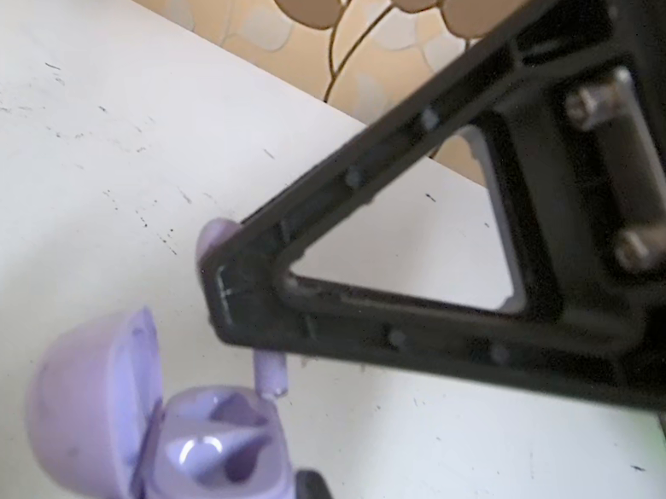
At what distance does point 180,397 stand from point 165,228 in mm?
274

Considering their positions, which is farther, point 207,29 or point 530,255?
point 207,29

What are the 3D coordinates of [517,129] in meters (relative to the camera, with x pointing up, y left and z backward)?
(0.020, -0.030, -0.104)

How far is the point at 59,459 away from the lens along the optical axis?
0.076m

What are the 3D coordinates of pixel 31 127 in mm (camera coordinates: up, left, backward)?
(78, 209, -359)

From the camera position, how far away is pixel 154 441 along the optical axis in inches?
3.20

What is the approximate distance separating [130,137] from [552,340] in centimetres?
37.1

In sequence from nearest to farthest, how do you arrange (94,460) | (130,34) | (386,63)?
(94,460) → (130,34) → (386,63)

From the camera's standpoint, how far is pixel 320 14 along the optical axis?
0.652 meters

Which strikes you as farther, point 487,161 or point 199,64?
point 199,64

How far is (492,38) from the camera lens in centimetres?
9.1

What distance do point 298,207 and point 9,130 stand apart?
1.074 feet

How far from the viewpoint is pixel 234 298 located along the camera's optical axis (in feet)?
0.335

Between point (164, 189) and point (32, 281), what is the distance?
0.410ft

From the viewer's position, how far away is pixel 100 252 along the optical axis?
12.04 inches

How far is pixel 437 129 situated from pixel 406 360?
35 mm

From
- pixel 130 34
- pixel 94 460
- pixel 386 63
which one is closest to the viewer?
pixel 94 460

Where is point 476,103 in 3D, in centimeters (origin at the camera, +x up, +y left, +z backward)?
(2.2, -2.1, -9.3)

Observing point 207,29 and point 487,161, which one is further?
point 207,29

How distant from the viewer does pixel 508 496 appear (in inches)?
12.62

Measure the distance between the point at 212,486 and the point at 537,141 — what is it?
71 millimetres

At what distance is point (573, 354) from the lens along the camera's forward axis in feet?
0.320

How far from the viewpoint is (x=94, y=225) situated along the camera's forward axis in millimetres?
319
